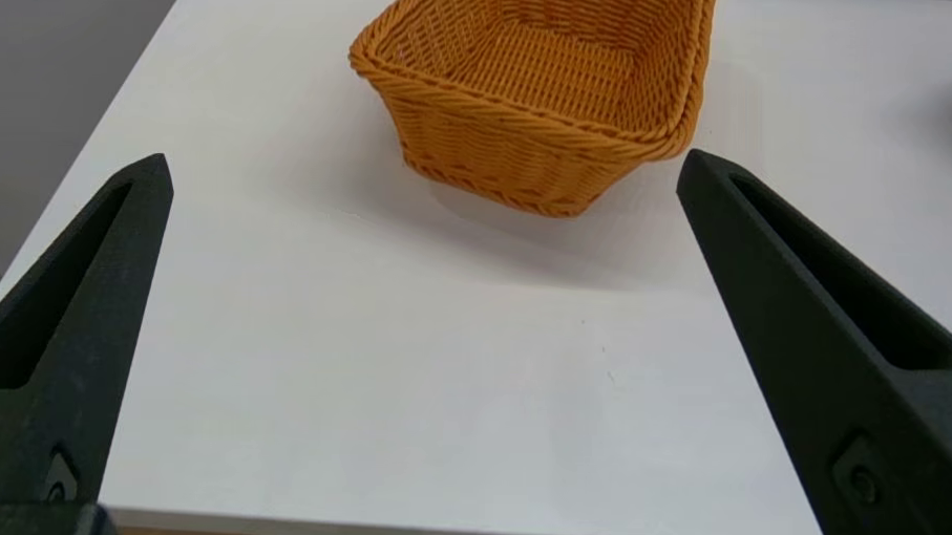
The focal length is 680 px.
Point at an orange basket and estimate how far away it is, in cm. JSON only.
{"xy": [531, 60], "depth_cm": 57.4}
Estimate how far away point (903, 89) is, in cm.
59.5
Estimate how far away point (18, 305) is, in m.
0.082
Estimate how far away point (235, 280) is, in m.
0.373
